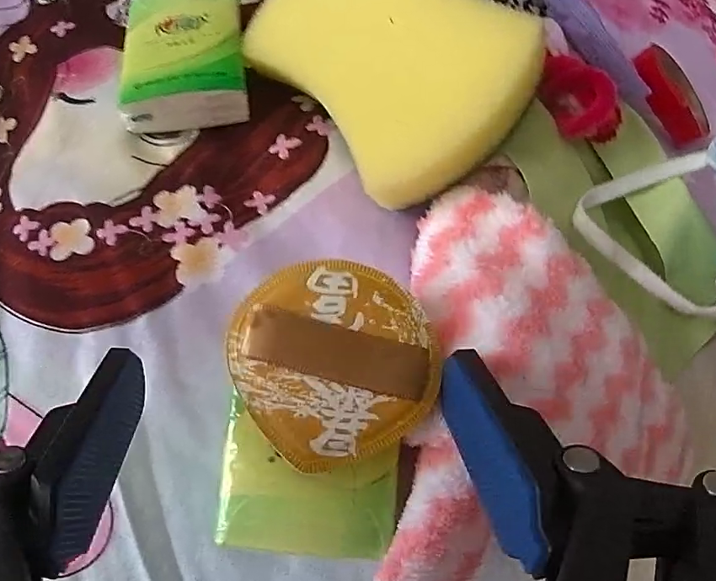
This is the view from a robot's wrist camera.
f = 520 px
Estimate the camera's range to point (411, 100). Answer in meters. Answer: About 0.148m
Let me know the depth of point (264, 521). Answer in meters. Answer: About 0.124m
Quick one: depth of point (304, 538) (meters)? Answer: About 0.124m
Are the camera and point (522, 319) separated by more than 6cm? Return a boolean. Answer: True
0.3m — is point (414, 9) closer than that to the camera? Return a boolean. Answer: True
